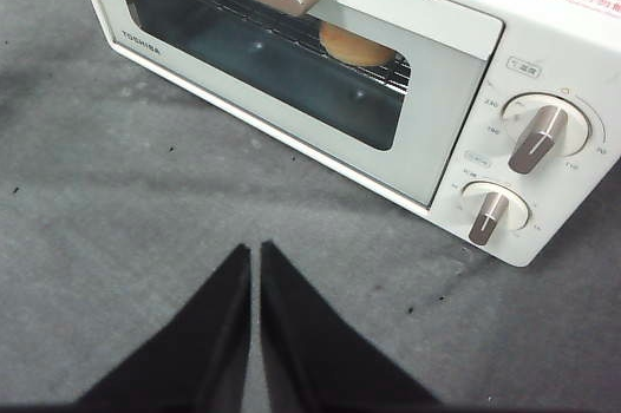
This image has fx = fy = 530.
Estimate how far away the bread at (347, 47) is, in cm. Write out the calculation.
Physical span: about 4.4 cm
Endpoints: (320, 35), (385, 63)
Span in pixels = sqrt((385 - 320)^2 + (63 - 35)^2) = 71 px
Depth = focal length * physical span / span in pixels = 530 * 4.4 / 71 = 32.8 cm
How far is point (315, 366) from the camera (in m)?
0.074
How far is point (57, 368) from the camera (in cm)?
33.5
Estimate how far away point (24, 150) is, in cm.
43.7
